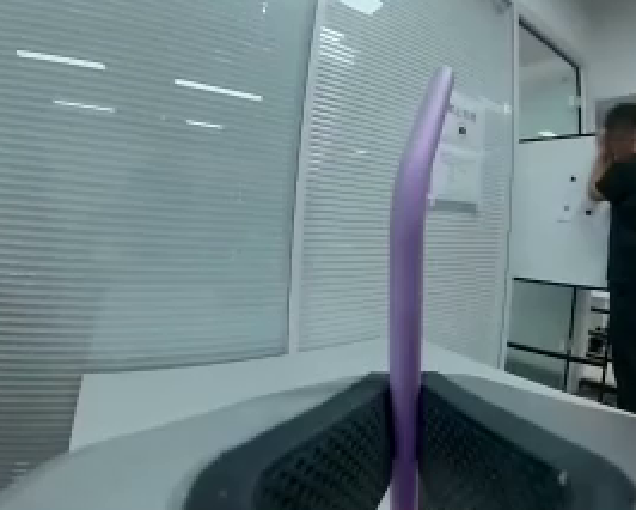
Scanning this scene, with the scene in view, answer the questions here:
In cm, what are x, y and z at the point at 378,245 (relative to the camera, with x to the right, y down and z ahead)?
(20.7, -3.1, 122.7)

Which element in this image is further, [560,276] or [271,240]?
[560,276]

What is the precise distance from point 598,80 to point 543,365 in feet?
6.973

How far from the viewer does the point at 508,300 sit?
1.624 metres

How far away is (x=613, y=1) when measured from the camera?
169.1 cm

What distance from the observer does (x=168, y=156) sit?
35.14 inches

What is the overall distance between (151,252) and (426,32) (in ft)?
4.107

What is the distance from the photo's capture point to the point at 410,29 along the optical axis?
46.36 inches

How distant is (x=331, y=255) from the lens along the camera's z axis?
1145 mm

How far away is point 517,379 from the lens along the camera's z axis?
0.860 meters

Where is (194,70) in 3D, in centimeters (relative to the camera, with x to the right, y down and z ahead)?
(-34.3, -47.3, 88.3)

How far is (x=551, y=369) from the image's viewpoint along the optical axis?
85.85 inches

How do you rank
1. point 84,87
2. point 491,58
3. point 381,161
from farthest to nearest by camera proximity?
1. point 491,58
2. point 381,161
3. point 84,87

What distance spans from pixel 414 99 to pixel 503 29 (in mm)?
820

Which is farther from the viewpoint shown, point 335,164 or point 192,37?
point 335,164

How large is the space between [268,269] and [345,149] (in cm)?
44.3

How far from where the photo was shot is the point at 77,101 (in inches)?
30.46

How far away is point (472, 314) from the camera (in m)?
1.499

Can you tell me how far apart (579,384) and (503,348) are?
1.258 metres

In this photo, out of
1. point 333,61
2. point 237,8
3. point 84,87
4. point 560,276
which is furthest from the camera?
point 560,276

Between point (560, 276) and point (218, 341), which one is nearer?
point (218, 341)

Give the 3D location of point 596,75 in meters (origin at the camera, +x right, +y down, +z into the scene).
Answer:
(2.002, -1.283, 1.914)
